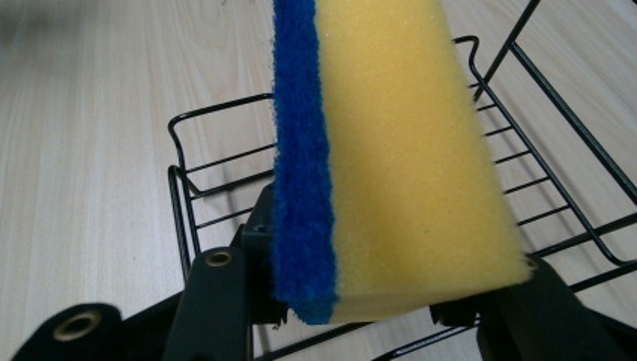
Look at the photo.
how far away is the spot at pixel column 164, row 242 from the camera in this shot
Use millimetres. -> 205 mm.
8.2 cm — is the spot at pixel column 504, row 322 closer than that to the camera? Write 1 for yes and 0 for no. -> 1
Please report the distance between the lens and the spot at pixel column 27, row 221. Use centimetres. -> 21.6 cm.
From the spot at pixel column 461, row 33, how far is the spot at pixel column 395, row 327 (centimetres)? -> 23.6 cm.
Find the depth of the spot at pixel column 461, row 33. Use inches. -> 10.7 in.
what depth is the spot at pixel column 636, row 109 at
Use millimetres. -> 236 mm.
